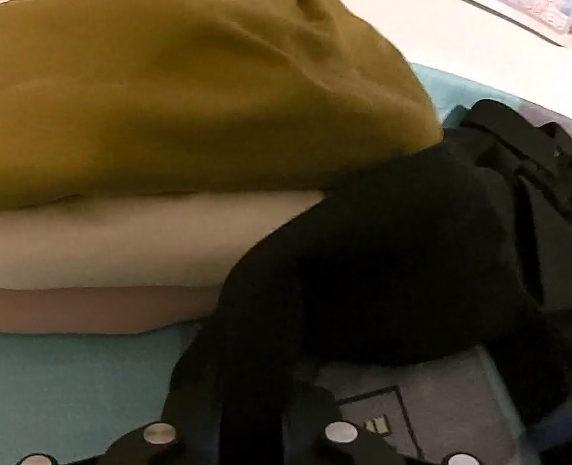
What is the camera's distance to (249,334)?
0.102 m

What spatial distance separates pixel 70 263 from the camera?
5.16 inches

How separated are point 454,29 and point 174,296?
0.402 meters

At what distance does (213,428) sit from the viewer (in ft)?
0.264

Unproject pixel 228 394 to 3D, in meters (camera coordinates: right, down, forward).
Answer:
(-0.014, 0.041, 0.095)

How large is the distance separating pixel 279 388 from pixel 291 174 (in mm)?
84

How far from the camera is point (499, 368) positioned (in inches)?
7.91

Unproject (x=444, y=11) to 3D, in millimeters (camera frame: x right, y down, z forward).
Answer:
(172, -234, 357)

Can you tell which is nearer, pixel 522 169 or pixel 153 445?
pixel 153 445

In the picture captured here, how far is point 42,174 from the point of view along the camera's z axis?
0.117 meters

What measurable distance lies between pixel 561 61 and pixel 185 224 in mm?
551

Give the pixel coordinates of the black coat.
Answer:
[428, 277]

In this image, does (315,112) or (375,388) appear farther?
(375,388)

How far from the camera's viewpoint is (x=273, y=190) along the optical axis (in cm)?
15.7

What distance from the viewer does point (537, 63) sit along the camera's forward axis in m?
0.417

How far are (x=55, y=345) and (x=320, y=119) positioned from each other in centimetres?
14.9

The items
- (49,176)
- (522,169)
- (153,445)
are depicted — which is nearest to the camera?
(153,445)

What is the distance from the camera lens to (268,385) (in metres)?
0.097
